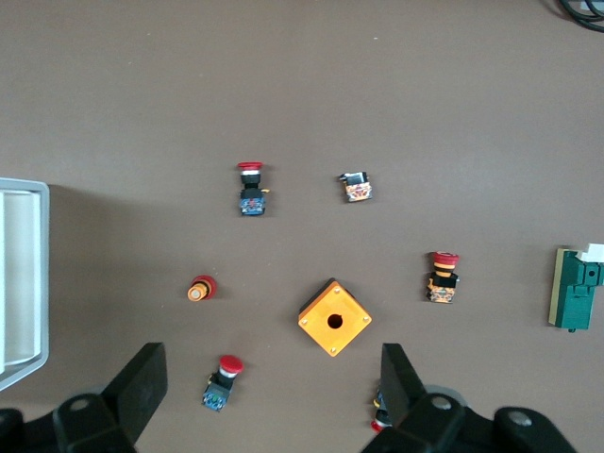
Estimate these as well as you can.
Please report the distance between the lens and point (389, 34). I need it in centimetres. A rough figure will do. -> Approximately 55 cm
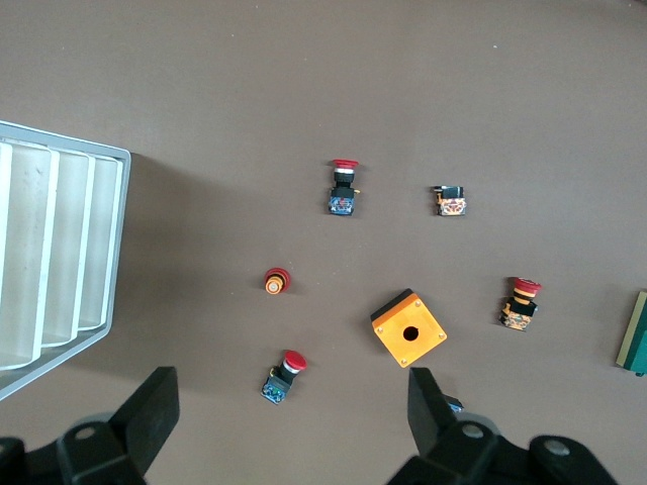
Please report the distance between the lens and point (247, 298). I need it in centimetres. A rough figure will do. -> Approximately 61 cm
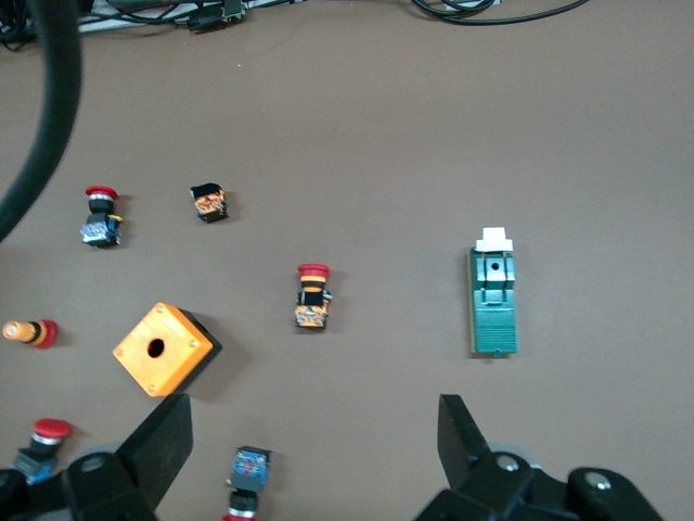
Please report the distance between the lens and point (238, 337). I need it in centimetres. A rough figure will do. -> Approximately 52 cm
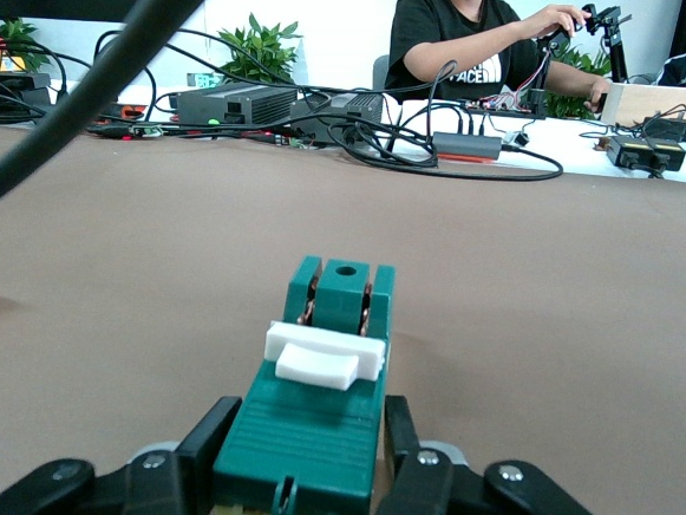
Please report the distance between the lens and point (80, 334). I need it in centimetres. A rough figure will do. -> Approximately 22 cm
